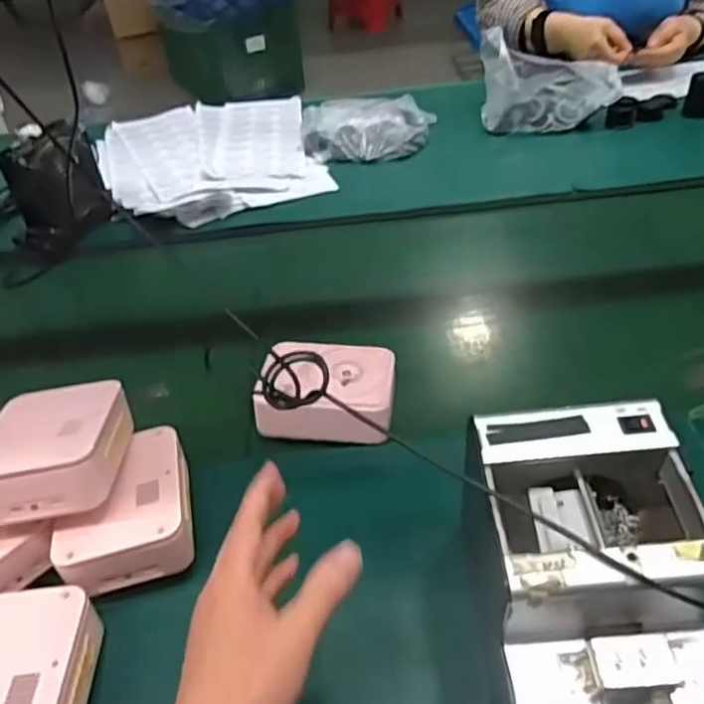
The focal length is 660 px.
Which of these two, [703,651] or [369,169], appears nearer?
[703,651]

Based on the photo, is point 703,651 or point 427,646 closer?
point 703,651

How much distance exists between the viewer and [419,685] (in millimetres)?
456

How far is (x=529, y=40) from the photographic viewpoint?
1.185 m

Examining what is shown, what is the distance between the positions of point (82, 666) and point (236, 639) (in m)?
0.168

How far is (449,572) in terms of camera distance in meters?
0.494

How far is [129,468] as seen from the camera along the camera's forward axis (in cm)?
54.7

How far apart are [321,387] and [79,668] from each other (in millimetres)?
255

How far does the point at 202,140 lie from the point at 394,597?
0.823 metres

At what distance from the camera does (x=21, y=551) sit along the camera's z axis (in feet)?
1.650

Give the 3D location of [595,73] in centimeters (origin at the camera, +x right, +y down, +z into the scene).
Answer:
(38.1, -43.7, 103.0)

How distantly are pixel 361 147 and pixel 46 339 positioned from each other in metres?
0.541

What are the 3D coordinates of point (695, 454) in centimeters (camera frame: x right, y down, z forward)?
(29.7, 8.9, 56.8)

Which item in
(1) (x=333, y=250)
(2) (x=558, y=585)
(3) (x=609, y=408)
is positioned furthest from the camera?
(1) (x=333, y=250)

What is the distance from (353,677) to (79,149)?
774 mm

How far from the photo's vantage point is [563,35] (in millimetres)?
1118

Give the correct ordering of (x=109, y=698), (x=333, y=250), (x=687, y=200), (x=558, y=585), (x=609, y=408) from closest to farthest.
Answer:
1. (x=558, y=585)
2. (x=609, y=408)
3. (x=109, y=698)
4. (x=333, y=250)
5. (x=687, y=200)

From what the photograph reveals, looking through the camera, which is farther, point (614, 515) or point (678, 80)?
point (678, 80)

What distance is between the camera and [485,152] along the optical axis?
1039 mm

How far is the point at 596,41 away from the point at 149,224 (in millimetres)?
778

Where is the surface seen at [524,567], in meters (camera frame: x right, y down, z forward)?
(0.095, 0.118, 0.361)

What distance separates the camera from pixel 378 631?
1.573ft

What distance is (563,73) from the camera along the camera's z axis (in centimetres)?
107.9
